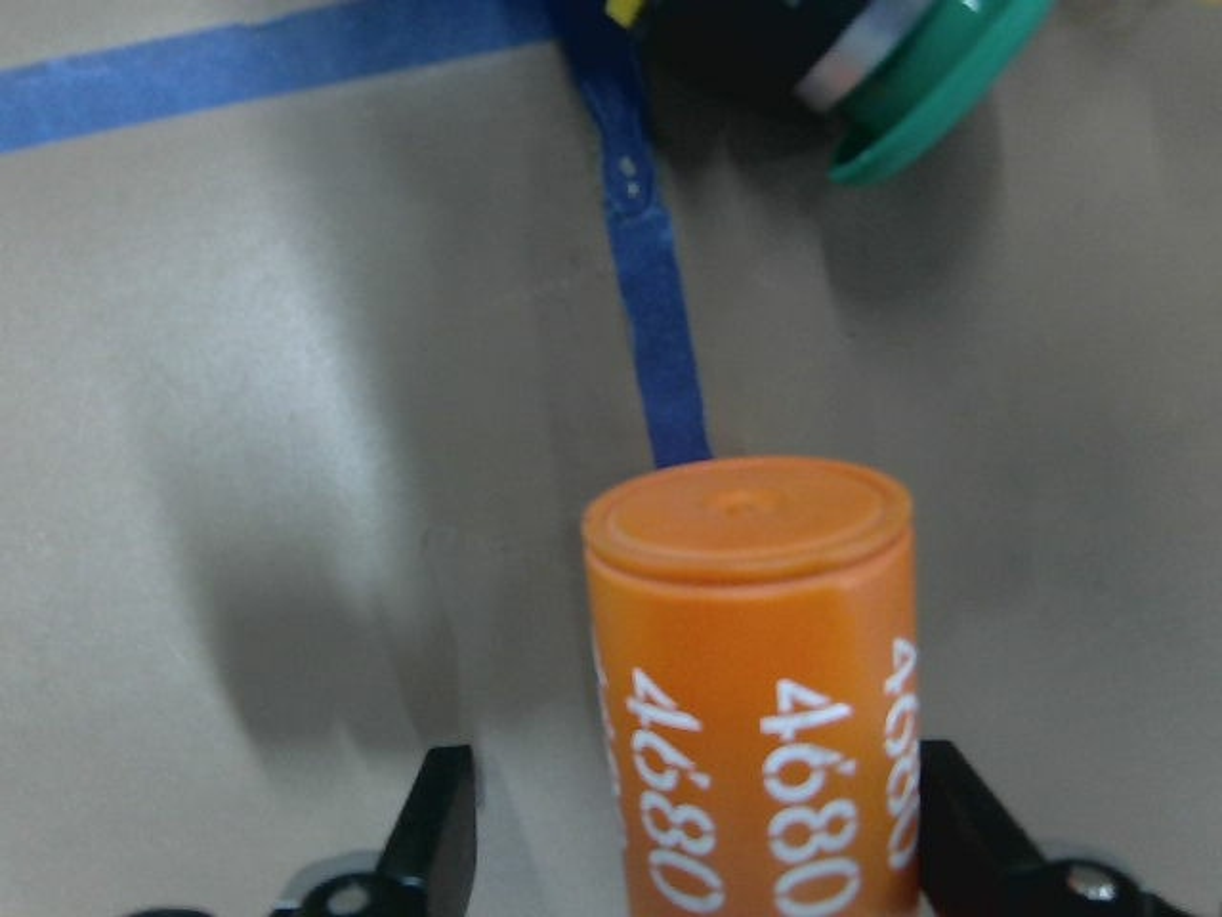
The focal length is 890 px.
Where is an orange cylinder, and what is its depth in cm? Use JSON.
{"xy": [753, 602], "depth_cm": 10.7}
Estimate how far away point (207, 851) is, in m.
0.15
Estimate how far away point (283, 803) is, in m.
0.15
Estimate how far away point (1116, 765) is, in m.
0.18
